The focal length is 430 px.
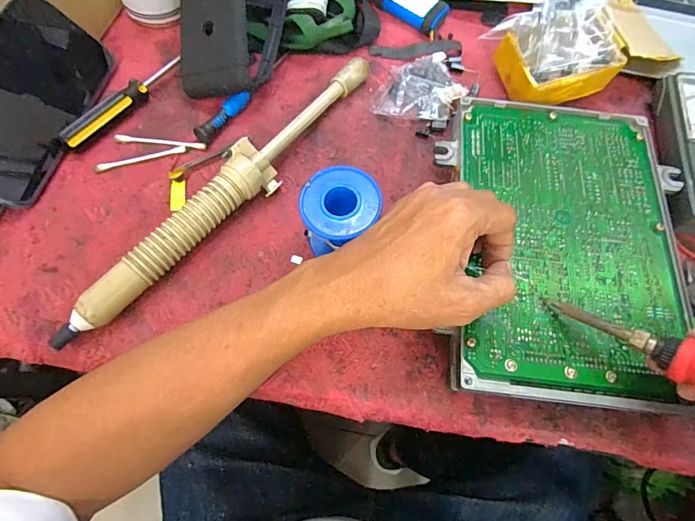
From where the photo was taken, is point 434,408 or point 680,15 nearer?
point 434,408

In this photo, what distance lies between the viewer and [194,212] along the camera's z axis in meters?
0.310

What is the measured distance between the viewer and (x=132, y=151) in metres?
0.352

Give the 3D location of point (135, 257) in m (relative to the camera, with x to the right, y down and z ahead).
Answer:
(-0.143, -0.002, 0.289)

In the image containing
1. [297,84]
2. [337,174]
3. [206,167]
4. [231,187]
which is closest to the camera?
[337,174]

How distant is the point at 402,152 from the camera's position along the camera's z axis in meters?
0.371

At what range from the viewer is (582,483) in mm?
512

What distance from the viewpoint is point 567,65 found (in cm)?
37.9

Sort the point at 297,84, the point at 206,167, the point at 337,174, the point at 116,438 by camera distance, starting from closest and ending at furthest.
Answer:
1. the point at 116,438
2. the point at 337,174
3. the point at 206,167
4. the point at 297,84

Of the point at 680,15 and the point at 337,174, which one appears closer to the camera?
the point at 337,174

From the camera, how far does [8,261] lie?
11.69 inches

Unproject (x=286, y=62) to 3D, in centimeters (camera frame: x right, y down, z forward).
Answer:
(-5.8, -19.1, 41.3)

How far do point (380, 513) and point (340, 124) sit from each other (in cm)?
43.5

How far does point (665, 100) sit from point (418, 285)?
32.5 cm

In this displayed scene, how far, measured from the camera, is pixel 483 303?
9.66 inches

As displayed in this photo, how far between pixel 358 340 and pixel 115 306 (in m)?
0.168

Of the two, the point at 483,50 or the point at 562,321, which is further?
the point at 483,50

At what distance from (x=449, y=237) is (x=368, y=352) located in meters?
0.111

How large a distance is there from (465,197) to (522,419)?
6.41 inches

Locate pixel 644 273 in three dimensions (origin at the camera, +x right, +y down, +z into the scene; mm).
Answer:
(216, 9, 311)

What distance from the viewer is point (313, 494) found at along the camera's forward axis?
51.7cm

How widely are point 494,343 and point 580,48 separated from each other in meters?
0.282

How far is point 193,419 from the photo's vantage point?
25.3 centimetres
